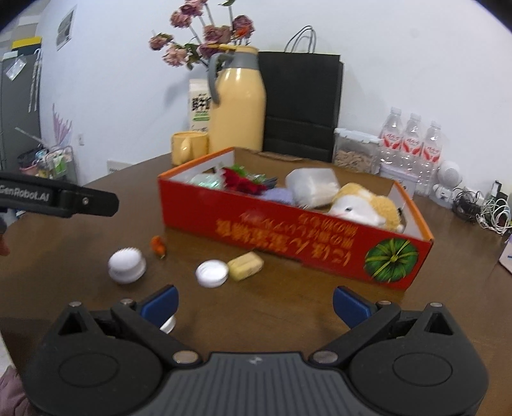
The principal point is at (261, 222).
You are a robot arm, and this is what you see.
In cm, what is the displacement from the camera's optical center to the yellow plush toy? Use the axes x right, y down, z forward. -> (11.6, -3.3, 26.5)
